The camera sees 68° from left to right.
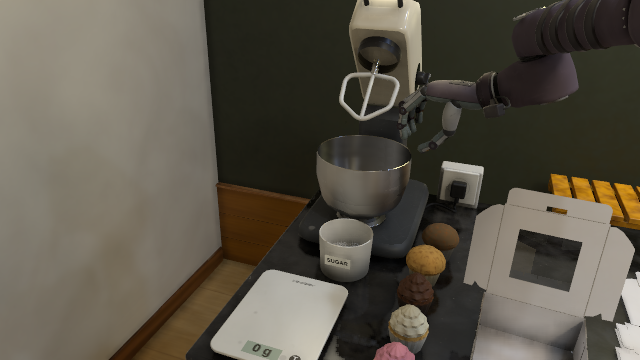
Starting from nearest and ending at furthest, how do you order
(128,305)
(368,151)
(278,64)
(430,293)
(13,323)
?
(430,293) < (368,151) < (13,323) < (128,305) < (278,64)

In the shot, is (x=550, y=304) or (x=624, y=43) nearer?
(x=624, y=43)

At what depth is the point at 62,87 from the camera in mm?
1293

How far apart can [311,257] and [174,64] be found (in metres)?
1.07

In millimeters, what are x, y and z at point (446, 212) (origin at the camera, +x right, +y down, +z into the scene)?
(310, 80, 1172)

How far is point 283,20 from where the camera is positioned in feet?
5.78

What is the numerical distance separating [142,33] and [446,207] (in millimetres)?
1105

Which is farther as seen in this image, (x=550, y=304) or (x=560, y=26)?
(x=550, y=304)

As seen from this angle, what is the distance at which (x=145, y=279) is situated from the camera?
5.848ft

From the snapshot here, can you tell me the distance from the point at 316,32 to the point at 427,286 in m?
1.19

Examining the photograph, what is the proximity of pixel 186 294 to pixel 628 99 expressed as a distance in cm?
179.4

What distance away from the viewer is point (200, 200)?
205.8 cm

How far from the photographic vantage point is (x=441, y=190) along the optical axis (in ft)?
3.89

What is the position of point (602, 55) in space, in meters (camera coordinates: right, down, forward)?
(0.864, -0.381, 1.464)

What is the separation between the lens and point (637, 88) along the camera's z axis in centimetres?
146.8

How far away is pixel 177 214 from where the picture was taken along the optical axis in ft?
6.27

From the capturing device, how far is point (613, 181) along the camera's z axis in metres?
1.60

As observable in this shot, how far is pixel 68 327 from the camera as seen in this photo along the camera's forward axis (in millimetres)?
1457

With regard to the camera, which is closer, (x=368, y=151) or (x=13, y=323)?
(x=368, y=151)

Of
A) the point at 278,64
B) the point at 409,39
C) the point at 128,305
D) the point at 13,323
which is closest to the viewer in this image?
the point at 409,39

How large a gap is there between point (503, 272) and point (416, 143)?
3.456 feet

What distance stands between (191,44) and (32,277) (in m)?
0.98

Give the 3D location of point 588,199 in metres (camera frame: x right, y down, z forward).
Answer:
(0.800, 0.058, 1.426)
